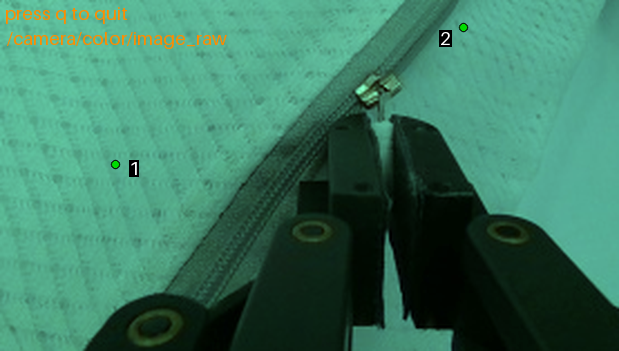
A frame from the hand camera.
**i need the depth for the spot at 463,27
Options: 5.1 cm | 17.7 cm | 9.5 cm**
17.7 cm

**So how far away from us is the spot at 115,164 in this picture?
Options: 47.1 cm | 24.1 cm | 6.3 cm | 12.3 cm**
12.3 cm

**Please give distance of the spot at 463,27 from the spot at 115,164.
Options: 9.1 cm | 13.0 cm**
13.0 cm

